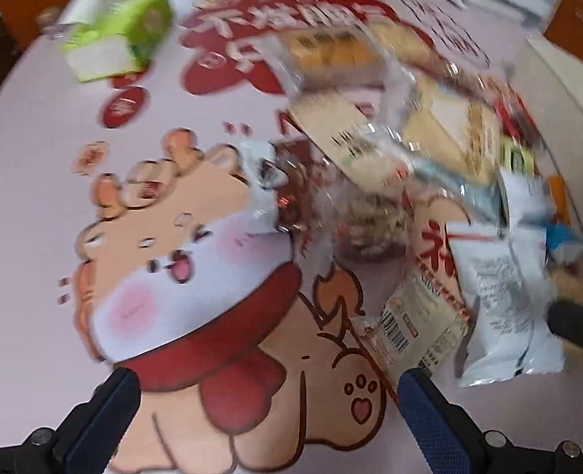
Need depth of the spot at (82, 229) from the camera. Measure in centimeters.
21.6 centimeters
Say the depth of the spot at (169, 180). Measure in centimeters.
23.3 centimeters
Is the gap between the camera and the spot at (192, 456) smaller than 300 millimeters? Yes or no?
Yes
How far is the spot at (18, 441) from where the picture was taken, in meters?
0.140 meters
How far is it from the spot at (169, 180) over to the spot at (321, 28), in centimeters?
21.2 centimeters
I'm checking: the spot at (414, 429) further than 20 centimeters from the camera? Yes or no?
No
